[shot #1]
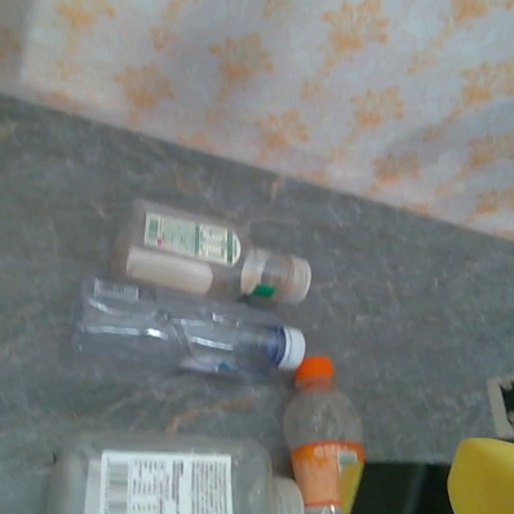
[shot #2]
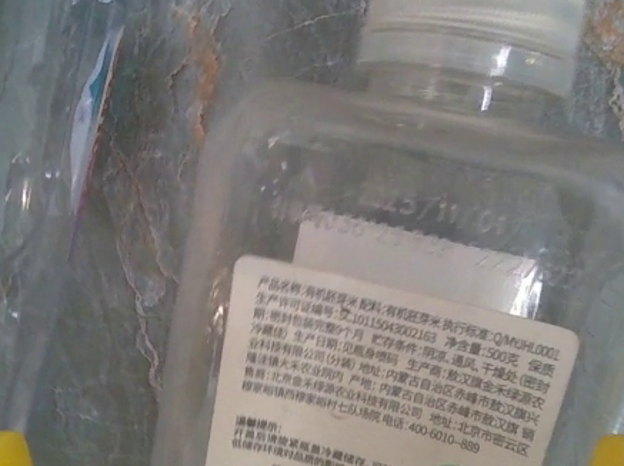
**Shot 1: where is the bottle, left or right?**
left

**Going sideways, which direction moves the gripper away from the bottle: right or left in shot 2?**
left

